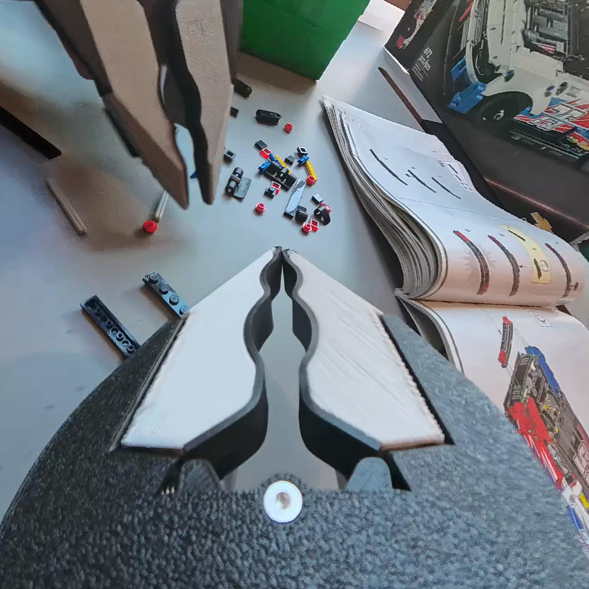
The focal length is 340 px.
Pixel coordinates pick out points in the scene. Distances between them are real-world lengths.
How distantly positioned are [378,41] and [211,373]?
27.57 inches

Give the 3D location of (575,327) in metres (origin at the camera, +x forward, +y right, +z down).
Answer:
(0.306, 0.248, 0.029)

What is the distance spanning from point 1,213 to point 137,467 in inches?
6.87

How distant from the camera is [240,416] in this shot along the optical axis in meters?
0.068

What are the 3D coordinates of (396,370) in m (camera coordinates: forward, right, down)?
(0.080, 0.024, 0.018)

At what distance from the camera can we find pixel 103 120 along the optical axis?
22.3 cm

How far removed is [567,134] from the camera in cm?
39.1

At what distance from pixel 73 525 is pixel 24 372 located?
0.382 feet

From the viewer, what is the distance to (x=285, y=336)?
203 millimetres

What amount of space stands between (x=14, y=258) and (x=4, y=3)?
226 mm

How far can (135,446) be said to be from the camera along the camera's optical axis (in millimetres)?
63

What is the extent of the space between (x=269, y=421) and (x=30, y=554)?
0.428 feet

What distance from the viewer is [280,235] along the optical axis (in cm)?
24.4

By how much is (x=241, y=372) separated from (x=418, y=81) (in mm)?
632

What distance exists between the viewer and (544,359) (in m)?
0.265

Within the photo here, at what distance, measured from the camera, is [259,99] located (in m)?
0.323

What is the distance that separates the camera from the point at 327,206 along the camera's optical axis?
28.0cm

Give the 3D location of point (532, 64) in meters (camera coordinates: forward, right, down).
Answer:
(0.414, 0.292, -0.283)
